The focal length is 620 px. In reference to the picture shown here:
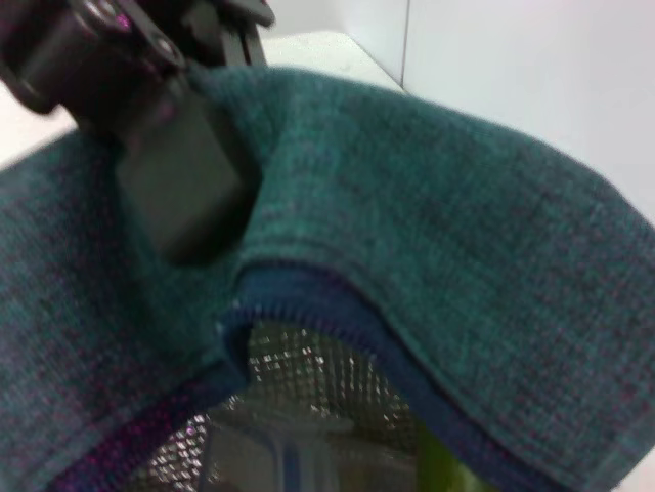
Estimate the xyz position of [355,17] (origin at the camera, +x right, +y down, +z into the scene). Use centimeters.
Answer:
(2.3, -24.8, 67.2)

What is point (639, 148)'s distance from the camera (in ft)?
1.264

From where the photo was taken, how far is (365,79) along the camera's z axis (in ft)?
2.135

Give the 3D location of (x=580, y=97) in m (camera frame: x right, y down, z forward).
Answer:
(0.164, -0.100, 0.416)

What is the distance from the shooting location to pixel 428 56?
0.567 metres

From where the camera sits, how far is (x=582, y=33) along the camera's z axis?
1.301 ft

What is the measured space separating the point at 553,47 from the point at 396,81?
0.236 meters

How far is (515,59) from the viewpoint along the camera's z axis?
1.518ft

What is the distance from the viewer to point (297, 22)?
81.9cm

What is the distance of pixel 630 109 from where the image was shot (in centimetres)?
38.1

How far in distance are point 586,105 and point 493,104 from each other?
99 mm

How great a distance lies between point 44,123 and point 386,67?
0.338 metres

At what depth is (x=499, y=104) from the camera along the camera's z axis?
0.494m

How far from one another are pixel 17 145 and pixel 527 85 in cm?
42.9

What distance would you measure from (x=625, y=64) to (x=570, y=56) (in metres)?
0.045

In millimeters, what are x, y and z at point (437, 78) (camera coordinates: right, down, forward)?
(94, -154, 566)

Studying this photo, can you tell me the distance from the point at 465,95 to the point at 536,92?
91 mm

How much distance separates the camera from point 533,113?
462 millimetres
